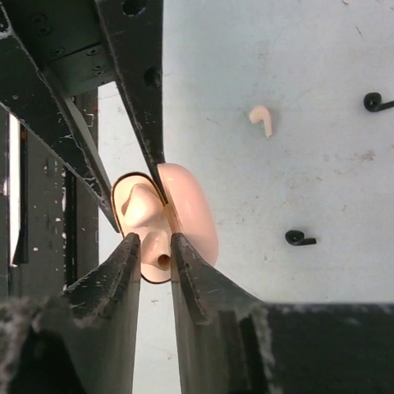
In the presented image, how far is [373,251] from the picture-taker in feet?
1.189

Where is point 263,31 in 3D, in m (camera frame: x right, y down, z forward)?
(0.066, -0.165, 0.360)

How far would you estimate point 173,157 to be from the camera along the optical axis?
14.00 inches

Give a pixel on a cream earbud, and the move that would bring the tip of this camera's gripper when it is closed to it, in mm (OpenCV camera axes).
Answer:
[258, 112], offset (77, -99, 201)

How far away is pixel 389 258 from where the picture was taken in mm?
363

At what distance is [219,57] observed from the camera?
35.8 centimetres

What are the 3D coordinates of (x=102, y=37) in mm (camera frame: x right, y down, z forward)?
(-39, -66, 142)

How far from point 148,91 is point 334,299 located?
304 millimetres

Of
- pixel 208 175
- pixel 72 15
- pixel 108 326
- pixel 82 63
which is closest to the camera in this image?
pixel 108 326

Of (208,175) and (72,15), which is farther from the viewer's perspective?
(208,175)

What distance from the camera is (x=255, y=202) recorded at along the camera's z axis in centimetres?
35.8

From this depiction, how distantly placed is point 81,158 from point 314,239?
0.884 ft

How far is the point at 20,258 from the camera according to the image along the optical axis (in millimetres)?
347

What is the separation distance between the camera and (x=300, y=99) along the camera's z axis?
14.21 inches

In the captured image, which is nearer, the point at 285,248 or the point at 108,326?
the point at 108,326

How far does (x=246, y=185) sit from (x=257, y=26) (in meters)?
0.159

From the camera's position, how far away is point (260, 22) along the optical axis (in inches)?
14.18

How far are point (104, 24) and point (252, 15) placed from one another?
29.5 cm
